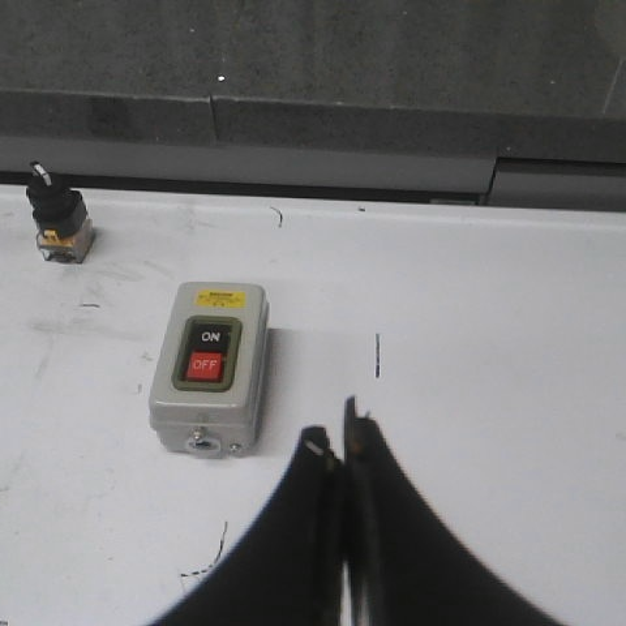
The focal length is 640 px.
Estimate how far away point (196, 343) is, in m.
0.368
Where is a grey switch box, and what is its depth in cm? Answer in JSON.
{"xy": [205, 397], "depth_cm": 34.7}
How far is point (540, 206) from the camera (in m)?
0.551
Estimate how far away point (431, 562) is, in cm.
7.1
